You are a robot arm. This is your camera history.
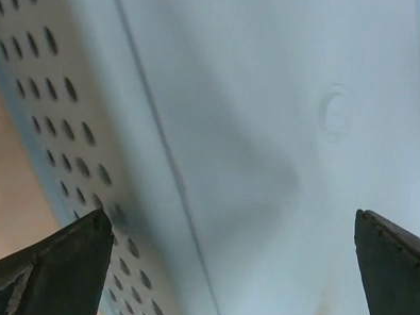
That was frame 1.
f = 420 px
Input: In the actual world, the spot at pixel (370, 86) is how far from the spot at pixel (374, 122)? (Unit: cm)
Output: Approximately 1.8 cm.
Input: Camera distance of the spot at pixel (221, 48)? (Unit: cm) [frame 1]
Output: 13.3 cm or so.
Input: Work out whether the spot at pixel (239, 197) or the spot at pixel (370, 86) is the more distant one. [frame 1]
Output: The spot at pixel (370, 86) is further away.
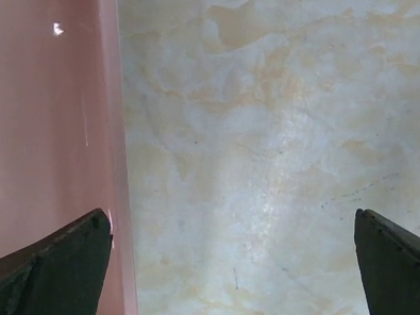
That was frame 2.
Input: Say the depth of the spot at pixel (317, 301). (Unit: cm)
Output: The depth is 34.3 cm.
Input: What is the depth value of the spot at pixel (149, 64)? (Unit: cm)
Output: 27.0 cm, roughly.
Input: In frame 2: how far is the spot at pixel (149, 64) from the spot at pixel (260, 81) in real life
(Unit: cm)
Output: About 7.6 cm, straight-line.
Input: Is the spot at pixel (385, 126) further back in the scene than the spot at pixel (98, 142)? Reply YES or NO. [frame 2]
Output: YES.
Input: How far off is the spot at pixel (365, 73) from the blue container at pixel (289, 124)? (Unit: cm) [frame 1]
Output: Around 5.4 cm, point to point.
